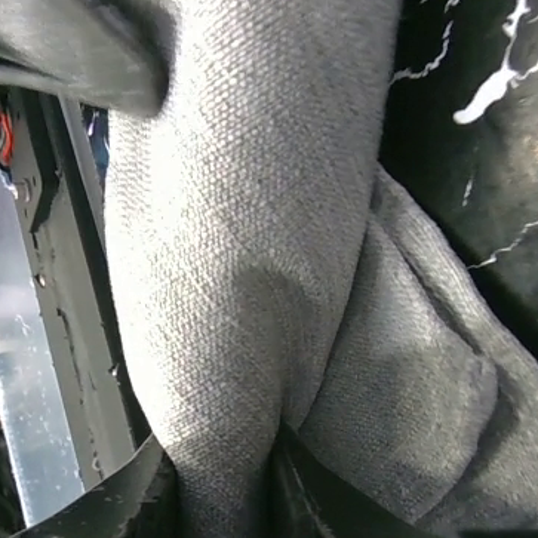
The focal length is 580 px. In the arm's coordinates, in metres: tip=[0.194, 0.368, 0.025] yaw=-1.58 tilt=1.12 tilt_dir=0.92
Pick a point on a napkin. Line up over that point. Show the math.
Napkin: pixel (243, 212)
Spot straight below the gripper: (283, 413)
Gap right in the image ~ 0.032 m (as if seen from straight overhead; perspective puts the point's pixel left of the landing spot)
Gap up in the image ~ 0.056 m
Image right, in the arm's axes = (cos(yaw), sin(yaw)) = (cos(-1.58), sin(-1.58)) = (-0.009, -1.000)
Image up, in the arm's axes = (-sin(yaw), cos(yaw)) = (1.000, -0.009)
Move = gap right * image right + gap up * image up = 0.032 * (-0.009, -1.000) + 0.056 * (1.000, -0.009) = (0.056, -0.033) m
New position = tip + move = (0.194, 0.368) + (0.056, -0.033) = (0.250, 0.335) m
Length of the move = sqrt(0.056**2 + (-0.033)**2) = 0.065 m
Already lined up (within 0.02 m)? 0.065 >= 0.02, so no
